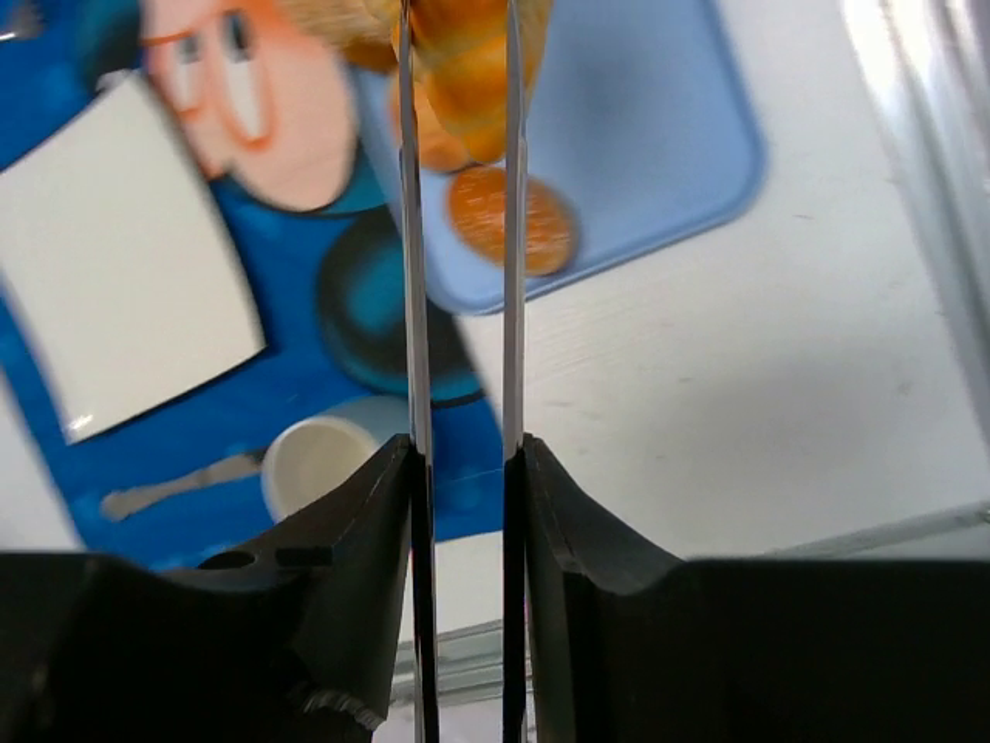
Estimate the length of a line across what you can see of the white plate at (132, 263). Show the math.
Physical size ~ 21.4 cm
Edge pixels: (58, 130), (174, 397)
Size in pixels = sqrt((174 - 58)**2 + (397 - 130)**2) = 291 px
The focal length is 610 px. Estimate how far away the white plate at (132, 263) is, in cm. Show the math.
Distance = focal length * physical size / size in pixels = 610 * 21.4 / 291 = 44.9 cm
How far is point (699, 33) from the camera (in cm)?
34.1
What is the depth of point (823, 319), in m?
0.361
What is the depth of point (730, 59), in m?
0.341
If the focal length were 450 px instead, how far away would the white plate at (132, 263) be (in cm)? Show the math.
Distance = focal length * physical size / size in pixels = 450 * 21.4 / 291 = 33.1 cm
